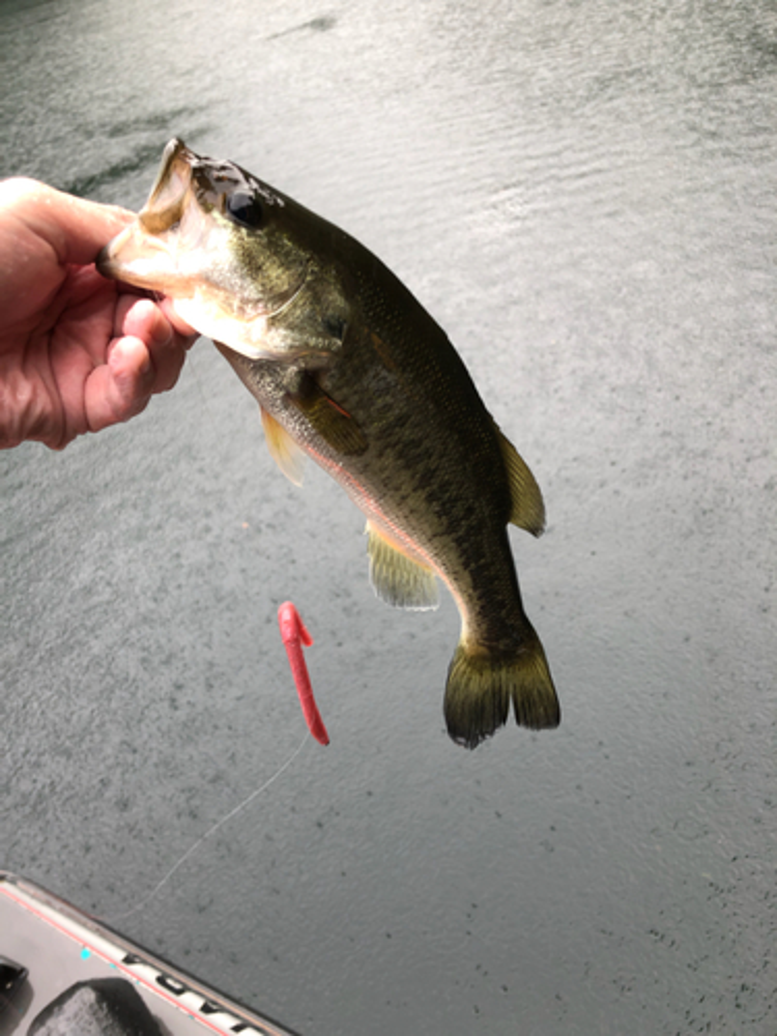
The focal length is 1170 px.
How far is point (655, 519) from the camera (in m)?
0.738
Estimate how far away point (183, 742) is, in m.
0.682
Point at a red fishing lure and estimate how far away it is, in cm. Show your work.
Pixel: (299, 668)
Edges: (286, 601), (320, 742)
Size in pixels = sqrt((320 - 286)^2 + (742 - 601)^2) = 145 px
Actual size: about 7.0 cm
Distance = focal length * actual size / size in pixels = 1170 * 7.0 / 145 = 56.5 cm
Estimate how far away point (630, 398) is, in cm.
80.6
